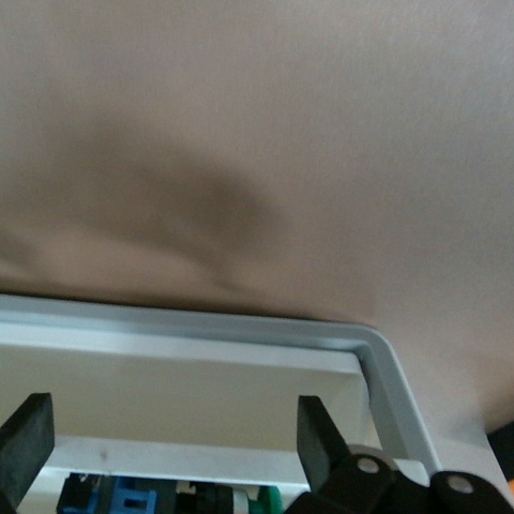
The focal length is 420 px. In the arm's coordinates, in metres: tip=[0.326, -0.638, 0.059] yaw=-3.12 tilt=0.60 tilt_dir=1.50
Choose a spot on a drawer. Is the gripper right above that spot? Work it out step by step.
Drawer: pixel (124, 369)
Going straight down, the gripper lands at: (188, 295)
Gap right in the picture ~ -0.034 m
Gap up in the picture ~ -0.033 m
Picture right, in the arm's axes = (cos(yaw), sin(yaw)) = (cos(-3.12), sin(-3.12)) = (-1.000, -0.022)
Picture up, in the arm's axes = (-sin(yaw), cos(yaw)) = (0.022, -1.000)
Move = gap right * picture right + gap up * picture up = -0.034 * (-1.000, -0.022) + (-0.033) * (0.022, -1.000) = (0.033, 0.034) m
Target = tip + move = (0.326, -0.638) + (0.033, 0.034) = (0.359, -0.604) m
Distance to move = sqrt(0.033**2 + 0.034**2) = 0.047 m
Lined up (within 0.02 m)? 0.047 >= 0.02, so no
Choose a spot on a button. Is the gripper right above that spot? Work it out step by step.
Button: pixel (254, 499)
Going straight down, the gripper lands at: (188, 295)
Gap right in the picture ~ 0.032 m
Gap up in the picture ~ -0.025 m
Picture right, in the arm's axes = (cos(yaw), sin(yaw)) = (cos(-3.12), sin(-3.12)) = (-1.000, -0.022)
Picture up, in the arm's axes = (-sin(yaw), cos(yaw)) = (0.022, -1.000)
Move = gap right * picture right + gap up * picture up = 0.032 * (-1.000, -0.022) + (-0.025) * (0.022, -1.000) = (-0.033, 0.024) m
Target = tip + move = (0.326, -0.638) + (-0.033, 0.024) = (0.293, -0.614) m
Distance to move = sqrt((-0.033)**2 + 0.024**2) = 0.041 m
Lined up (within 0.02 m)? 0.041 >= 0.02, so no
